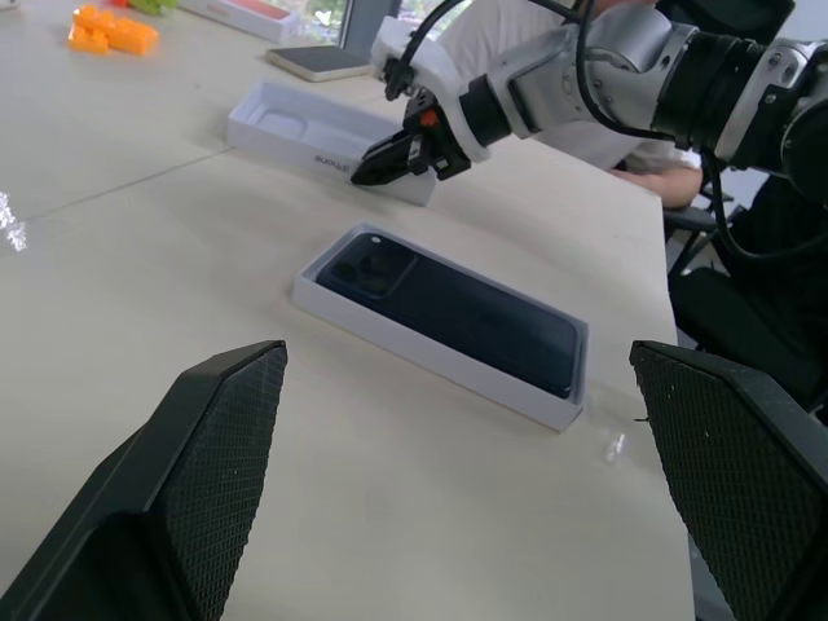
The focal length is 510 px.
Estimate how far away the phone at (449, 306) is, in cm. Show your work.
Actual size ≈ 15.4 cm
Edge pixels: (336, 255), (577, 364)
Apparent size = sqrt((577 - 336)^2 + (364 - 255)^2) = 265 px
Distance = focal length * actual size / apparent size = 510 * 15.4 / 265 = 29.6 cm
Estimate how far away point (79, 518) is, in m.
0.06
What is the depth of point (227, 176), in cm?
35.6
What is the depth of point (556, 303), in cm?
36.2
